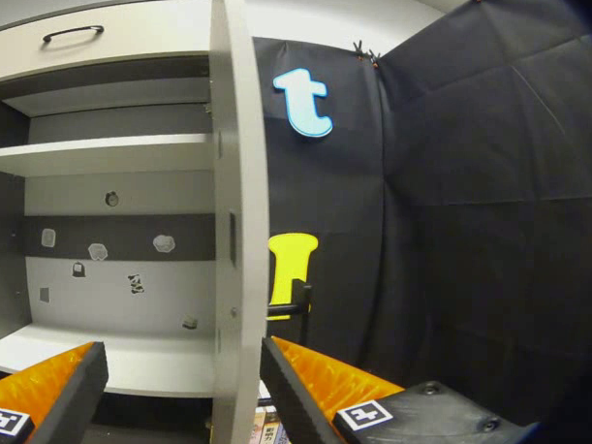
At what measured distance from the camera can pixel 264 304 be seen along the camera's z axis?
0.569 feet

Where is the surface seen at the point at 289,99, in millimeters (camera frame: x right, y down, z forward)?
(3, -428, 910)

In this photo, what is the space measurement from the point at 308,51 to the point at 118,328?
1.162 metres

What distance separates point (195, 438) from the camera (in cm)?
46.3

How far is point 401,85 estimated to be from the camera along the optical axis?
3.123ft

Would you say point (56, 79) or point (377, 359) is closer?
point (56, 79)

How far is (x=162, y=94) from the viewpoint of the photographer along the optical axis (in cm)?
54.9

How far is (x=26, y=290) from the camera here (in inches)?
20.77

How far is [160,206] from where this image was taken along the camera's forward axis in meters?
0.651

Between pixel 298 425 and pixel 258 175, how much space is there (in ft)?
0.457

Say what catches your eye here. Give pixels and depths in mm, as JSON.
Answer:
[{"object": "white shelf", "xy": [90, 154], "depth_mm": 403}, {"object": "white shoe cabinet", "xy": [100, 42], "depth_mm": 333}, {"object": "floor board", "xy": [130, 357], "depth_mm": 497}]

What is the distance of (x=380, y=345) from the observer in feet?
3.274

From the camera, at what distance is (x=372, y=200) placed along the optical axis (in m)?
1.026

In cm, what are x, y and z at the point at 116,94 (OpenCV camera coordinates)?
(-34.5, -30.1, 50.2)

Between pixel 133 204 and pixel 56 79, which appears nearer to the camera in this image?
pixel 56 79

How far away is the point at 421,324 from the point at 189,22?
102.7 cm

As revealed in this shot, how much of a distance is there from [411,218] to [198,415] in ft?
2.750

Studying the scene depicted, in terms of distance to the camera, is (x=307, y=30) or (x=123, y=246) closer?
(x=123, y=246)
